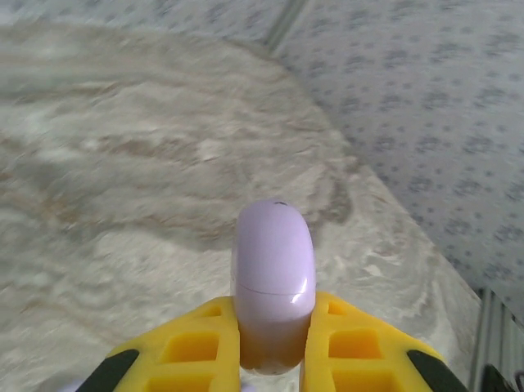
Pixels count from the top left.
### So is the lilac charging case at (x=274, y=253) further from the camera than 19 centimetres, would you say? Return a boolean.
false

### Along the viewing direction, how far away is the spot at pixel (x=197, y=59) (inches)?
It's 21.2 inches away.

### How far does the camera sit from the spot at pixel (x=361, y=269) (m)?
The camera is 0.462 metres from the spot at pixel (x=361, y=269).

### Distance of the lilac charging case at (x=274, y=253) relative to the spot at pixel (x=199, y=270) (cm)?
The distance is about 25.5 centimetres.

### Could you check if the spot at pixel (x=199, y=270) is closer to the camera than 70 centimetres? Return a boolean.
true

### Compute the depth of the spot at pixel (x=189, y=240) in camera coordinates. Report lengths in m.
It's about 0.330 metres away.

